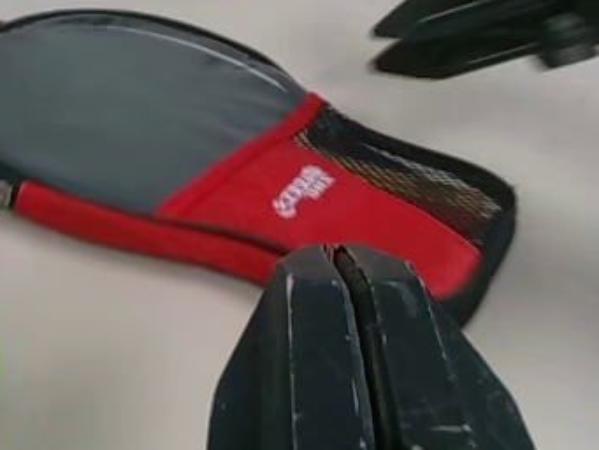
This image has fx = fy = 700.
**How far into the scene is the spot at pixel x=322, y=373, counting from the camera?
A. 2.6 inches
B. 1.3 inches**
A. 2.6 inches

**What depth would a depth sensor at the camera report for the spot at pixel x=383, y=312?
A. 2.9 inches
B. 4.9 inches**
A. 2.9 inches

**So how far away from us is the spot at pixel x=385, y=387 in this picture?
A. 2.6 inches
B. 1.2 inches**
A. 2.6 inches

**For this image, determine the depth of the spot at pixel x=508, y=203.
A. 20.7 inches
B. 13.3 inches**
B. 13.3 inches

**Using depth, how far is the spot at pixel x=322, y=373 from the spot at pixel x=27, y=254?
A. 0.9 inches
B. 4.0 inches
C. 8.5 inches
D. 1.9 inches**
C. 8.5 inches

**Estimate the distance that separates the spot at pixel x=508, y=203 and the spot at pixel x=561, y=317.
A. 2.7 inches
B. 6.9 inches
C. 4.3 inches
D. 11.1 inches**
A. 2.7 inches

**How far is the spot at pixel x=561, y=317 from where the picture was taken?
A. 5.2 inches
B. 3.5 inches
C. 7.7 inches
D. 11.5 inches**
D. 11.5 inches

